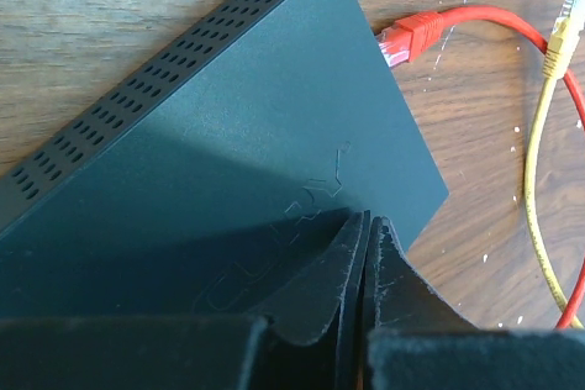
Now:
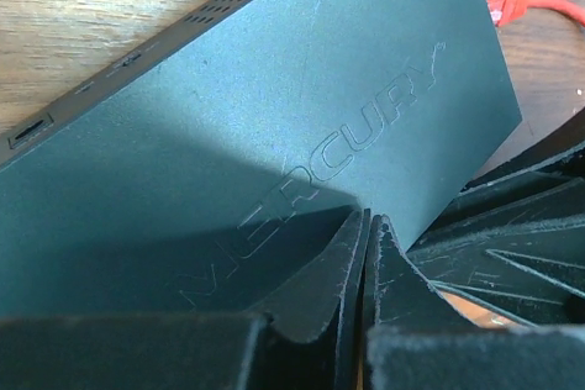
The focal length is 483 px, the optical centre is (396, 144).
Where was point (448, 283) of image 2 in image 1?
hidden
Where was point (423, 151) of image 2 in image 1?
hidden
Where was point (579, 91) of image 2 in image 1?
[516, 129]
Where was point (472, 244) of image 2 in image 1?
hidden
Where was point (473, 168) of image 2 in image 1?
hidden
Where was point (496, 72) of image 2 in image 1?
[415, 155]
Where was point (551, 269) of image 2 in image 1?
hidden
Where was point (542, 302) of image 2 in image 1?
hidden
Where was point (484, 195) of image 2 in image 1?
hidden
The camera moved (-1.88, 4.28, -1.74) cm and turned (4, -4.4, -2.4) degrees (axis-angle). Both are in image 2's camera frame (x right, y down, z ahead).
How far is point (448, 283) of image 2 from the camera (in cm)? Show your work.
Same point in image 1: hidden, so can't triangulate
Estimated depth: about 18.1 cm
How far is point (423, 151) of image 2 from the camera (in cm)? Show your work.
Same point in image 1: hidden, so can't triangulate
Estimated depth: about 16.3 cm
